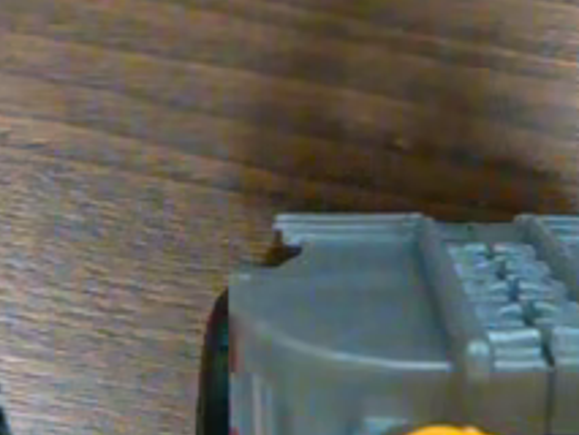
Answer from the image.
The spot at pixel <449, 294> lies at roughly 8 cm from the camera.
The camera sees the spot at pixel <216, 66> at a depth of 13 cm.
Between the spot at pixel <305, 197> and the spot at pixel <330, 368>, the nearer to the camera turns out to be the spot at pixel <330, 368>.
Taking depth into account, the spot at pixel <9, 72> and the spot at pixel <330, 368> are 9 cm apart.
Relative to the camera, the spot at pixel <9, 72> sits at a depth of 13 cm.
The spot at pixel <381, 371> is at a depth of 7 cm.
